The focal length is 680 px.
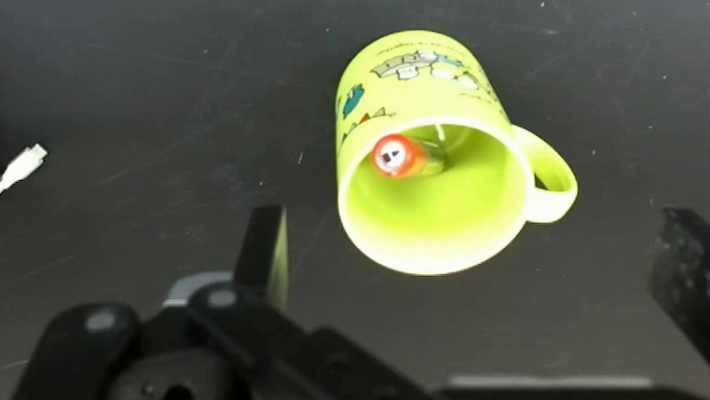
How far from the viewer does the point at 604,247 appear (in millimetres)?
450

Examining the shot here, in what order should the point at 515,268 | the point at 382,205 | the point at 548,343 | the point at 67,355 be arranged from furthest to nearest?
the point at 548,343
the point at 515,268
the point at 382,205
the point at 67,355

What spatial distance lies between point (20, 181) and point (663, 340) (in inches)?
17.60

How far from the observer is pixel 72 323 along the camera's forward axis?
0.351 ft

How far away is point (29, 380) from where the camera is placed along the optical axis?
0.314ft

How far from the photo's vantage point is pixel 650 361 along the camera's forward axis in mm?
519

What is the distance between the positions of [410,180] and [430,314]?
0.139 metres

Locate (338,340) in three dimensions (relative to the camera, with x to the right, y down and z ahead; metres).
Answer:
(-0.002, 0.020, 0.098)

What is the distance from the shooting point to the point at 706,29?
362mm

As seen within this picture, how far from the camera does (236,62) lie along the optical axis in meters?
0.360

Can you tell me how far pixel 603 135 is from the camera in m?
0.399

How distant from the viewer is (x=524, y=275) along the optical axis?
462 mm

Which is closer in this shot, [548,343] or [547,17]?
[547,17]

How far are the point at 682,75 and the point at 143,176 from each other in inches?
12.28

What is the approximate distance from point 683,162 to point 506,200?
0.531ft

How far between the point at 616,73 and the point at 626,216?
105mm

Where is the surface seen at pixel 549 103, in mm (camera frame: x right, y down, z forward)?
(110, -54, 385)

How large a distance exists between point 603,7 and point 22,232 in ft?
1.186

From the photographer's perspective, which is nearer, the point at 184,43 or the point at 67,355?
the point at 67,355

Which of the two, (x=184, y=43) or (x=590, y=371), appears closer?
(x=184, y=43)

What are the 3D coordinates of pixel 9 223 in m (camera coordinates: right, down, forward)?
(-0.211, 0.014, 0.417)

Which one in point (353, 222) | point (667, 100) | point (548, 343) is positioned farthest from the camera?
point (548, 343)

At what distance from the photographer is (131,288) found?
17.80 inches
